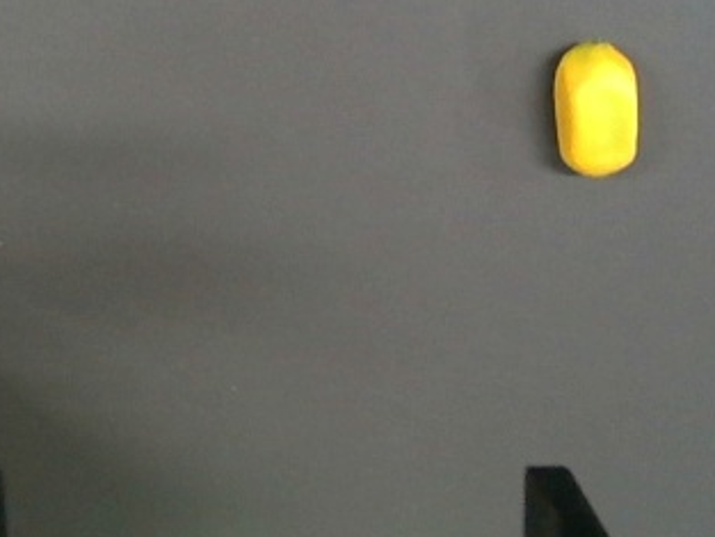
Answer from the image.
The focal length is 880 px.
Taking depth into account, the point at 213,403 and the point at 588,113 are 32.0 cm apart.
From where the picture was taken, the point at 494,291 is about 59.7 cm away.
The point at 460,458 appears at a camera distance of 64.7 cm.
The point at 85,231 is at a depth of 57.2 cm.
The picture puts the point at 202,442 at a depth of 63.7 cm.
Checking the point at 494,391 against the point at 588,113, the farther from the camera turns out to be the point at 494,391.
